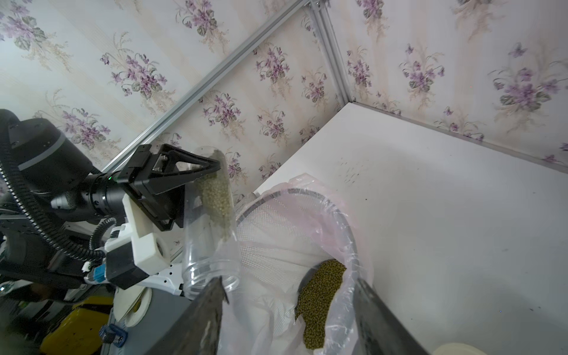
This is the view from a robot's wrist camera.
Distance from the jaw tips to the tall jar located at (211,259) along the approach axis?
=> Approximately 7.9 cm.
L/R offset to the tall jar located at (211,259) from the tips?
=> That's 7.5 cm to the left.
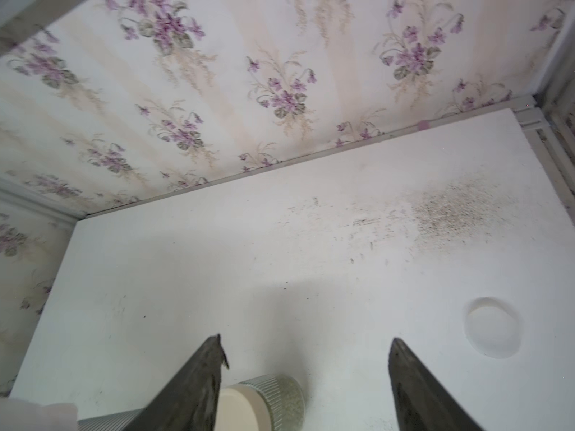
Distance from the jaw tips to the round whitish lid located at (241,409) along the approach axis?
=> Approximately 6.7 cm.
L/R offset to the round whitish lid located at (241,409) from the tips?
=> That's 6.0 cm to the left.
